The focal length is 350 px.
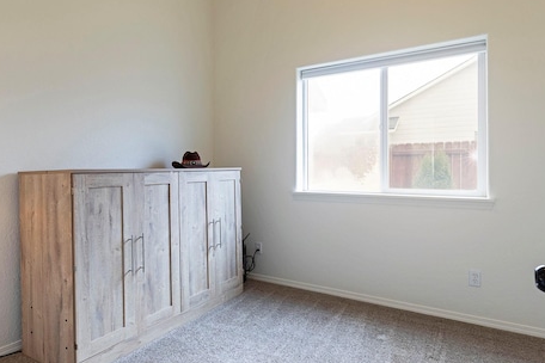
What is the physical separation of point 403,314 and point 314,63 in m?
2.16

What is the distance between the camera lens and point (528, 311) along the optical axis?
94.7 inches

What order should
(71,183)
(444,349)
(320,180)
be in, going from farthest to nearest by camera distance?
(320,180) → (444,349) → (71,183)

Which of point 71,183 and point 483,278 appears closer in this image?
point 71,183

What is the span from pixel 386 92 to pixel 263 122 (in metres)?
1.13

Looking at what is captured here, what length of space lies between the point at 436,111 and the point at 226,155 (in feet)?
6.43

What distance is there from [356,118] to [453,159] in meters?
0.83

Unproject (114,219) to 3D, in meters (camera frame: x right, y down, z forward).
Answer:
(-0.93, 0.22, 1.98)

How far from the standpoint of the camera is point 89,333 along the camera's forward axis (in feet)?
6.07

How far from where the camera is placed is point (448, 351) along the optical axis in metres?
2.18

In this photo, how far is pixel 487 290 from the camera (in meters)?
2.51

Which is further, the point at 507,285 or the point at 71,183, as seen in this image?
the point at 507,285

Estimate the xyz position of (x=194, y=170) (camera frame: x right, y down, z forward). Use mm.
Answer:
(-586, -87, 2547)

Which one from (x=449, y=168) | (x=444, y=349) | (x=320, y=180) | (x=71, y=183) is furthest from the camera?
(x=320, y=180)

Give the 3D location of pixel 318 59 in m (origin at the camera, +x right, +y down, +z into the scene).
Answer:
(0.40, -1.08, 3.05)

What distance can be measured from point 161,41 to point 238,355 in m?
2.57

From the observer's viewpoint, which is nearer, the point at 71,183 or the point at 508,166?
the point at 71,183

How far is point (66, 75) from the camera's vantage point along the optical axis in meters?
2.29

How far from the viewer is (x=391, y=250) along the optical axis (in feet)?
9.24

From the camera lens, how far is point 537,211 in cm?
235

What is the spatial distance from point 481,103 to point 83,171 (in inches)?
105

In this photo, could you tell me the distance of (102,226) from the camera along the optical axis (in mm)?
1911

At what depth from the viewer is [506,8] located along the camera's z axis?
7.73ft
